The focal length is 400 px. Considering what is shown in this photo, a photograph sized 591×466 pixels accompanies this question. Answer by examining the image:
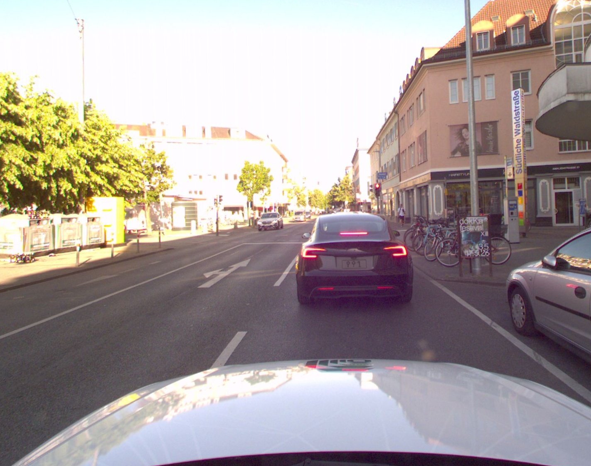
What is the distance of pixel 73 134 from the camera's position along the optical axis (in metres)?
19.1

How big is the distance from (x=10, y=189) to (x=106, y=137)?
5.49 m

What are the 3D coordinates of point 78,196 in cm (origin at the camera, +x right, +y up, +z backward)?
(-997, 172, -1976)

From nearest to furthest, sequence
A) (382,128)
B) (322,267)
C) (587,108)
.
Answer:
1. (322,267)
2. (587,108)
3. (382,128)

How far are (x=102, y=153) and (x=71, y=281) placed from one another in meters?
12.0

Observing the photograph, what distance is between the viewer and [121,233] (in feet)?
69.5

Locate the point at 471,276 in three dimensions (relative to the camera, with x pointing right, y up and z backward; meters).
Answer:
(3.69, -0.88, -8.13)

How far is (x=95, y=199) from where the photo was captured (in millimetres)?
20576

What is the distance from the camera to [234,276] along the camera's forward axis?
31.2ft

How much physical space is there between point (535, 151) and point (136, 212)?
114ft

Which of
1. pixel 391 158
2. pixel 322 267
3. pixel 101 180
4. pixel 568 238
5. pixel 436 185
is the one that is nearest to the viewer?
pixel 568 238

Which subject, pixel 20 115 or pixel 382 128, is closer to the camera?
pixel 20 115

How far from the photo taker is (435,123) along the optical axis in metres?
26.0

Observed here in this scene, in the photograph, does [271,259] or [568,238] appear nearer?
[568,238]

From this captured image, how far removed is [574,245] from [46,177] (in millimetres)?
18913

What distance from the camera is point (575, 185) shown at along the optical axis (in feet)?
75.3

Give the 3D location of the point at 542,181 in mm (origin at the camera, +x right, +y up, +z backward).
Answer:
(15310, 3153, -23350)

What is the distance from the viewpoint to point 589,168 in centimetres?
2212

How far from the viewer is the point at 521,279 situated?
14.9 ft

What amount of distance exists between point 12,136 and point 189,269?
9322 mm

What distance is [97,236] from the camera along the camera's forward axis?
1929 centimetres

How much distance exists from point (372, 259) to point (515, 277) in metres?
1.91

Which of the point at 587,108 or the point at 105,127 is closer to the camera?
the point at 587,108
